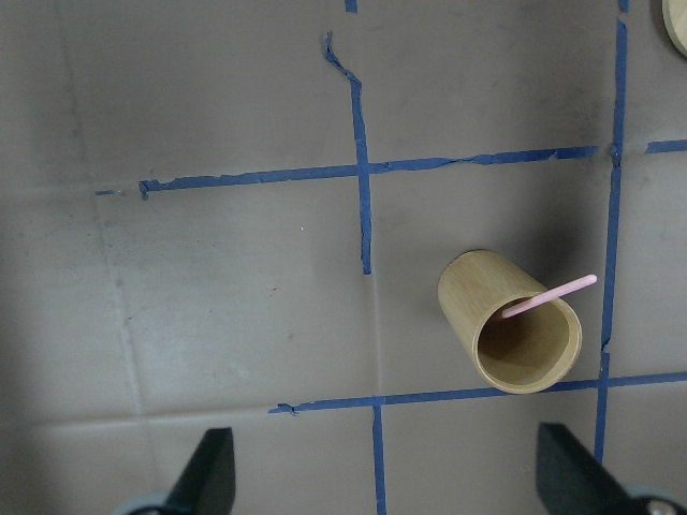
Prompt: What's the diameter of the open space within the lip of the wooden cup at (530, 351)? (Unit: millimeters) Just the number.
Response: 75

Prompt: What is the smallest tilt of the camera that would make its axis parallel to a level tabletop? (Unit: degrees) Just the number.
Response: 76

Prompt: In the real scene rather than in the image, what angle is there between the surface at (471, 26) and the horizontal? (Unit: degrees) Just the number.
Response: 0

